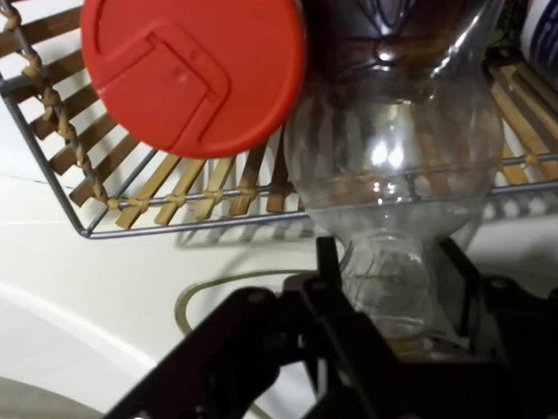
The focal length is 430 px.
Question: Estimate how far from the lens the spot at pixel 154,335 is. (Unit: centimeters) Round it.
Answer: 29 cm

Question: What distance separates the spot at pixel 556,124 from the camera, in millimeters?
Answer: 201 mm

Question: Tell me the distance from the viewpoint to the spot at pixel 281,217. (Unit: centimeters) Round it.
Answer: 21 cm

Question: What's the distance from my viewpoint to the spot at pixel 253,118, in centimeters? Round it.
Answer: 13 cm

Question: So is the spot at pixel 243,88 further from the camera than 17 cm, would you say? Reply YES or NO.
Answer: NO

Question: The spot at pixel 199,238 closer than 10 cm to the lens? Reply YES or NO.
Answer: NO

